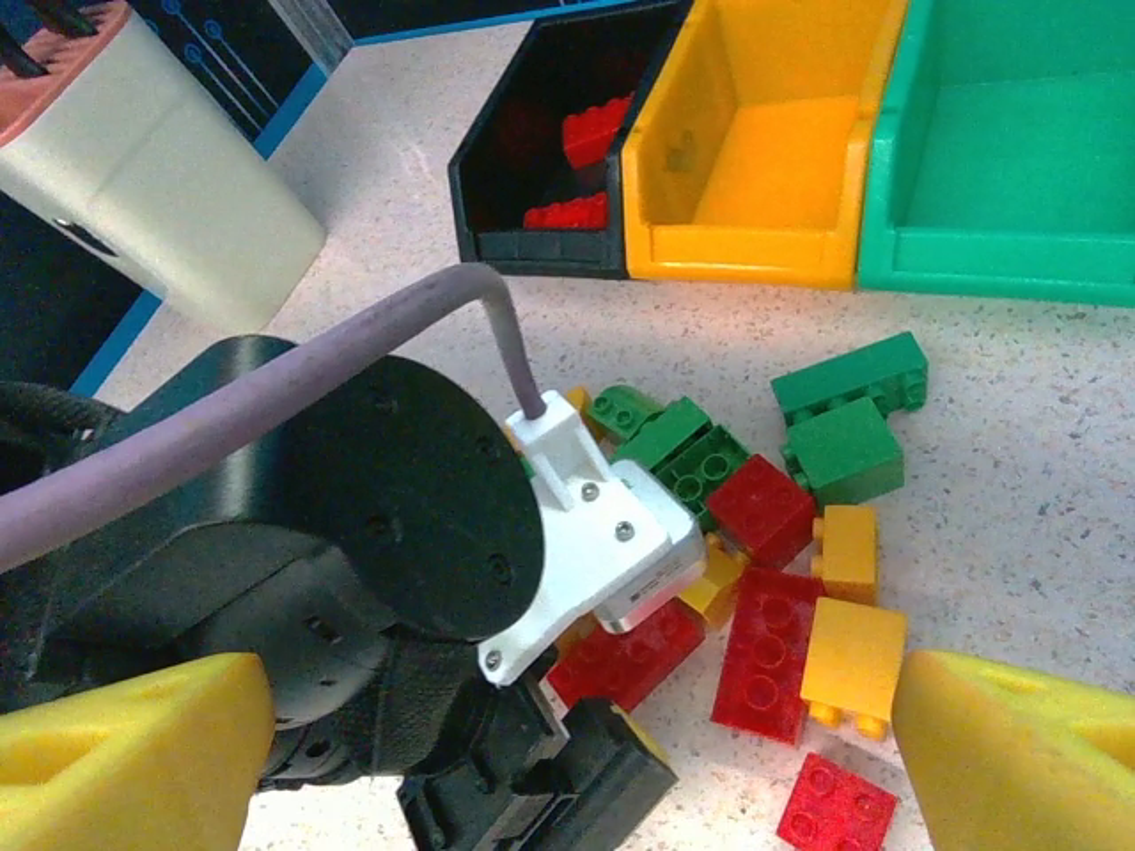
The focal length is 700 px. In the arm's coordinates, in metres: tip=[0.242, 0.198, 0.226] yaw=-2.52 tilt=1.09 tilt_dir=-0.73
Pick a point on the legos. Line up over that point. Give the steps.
Legos: at (846, 451)
Going straight down, the gripper lands at: (790, 811)
Gap right in the image ≈ 0.047 m
Gap up in the image ≈ 0.130 m
Image right, in the arm's axes = (cos(yaw), sin(yaw)) = (cos(-2.52), sin(-2.52)) = (-0.813, -0.582)
Image up, in the arm's axes = (-sin(yaw), cos(yaw)) = (0.582, -0.813)
Move = gap right * image right + gap up * image up = 0.047 * (-0.813, -0.582) + 0.130 * (0.582, -0.813) = (0.037, -0.133) m
New position = tip + move = (0.242, 0.198) + (0.037, -0.133) = (0.279, 0.065) m
Distance to move = sqrt(0.037^2 + (-0.133)^2) = 0.138 m
Already lined up (within 0.02 m)? 0.138 >= 0.02, so no
